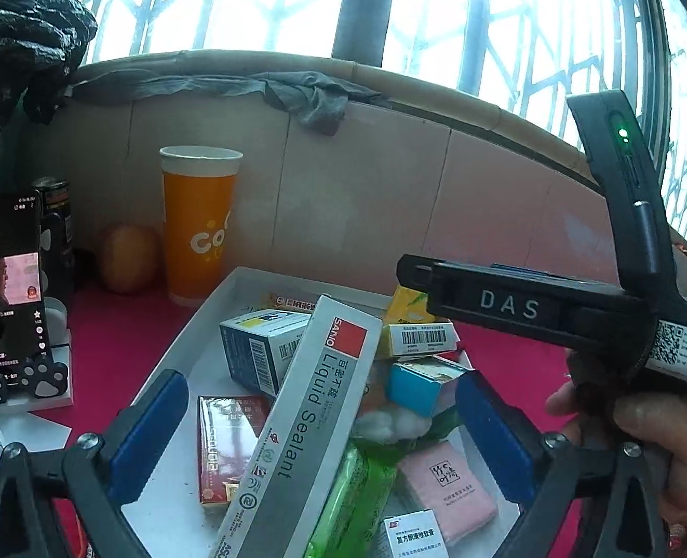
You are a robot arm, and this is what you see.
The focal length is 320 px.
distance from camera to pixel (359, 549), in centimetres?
12.5 centimetres.
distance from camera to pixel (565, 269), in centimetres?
48.6 centimetres.
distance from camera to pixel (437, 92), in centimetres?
35.8 centimetres.
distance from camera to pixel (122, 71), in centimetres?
25.0 centimetres.
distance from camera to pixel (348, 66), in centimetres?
32.6 centimetres.
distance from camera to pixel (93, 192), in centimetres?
31.1 centimetres.
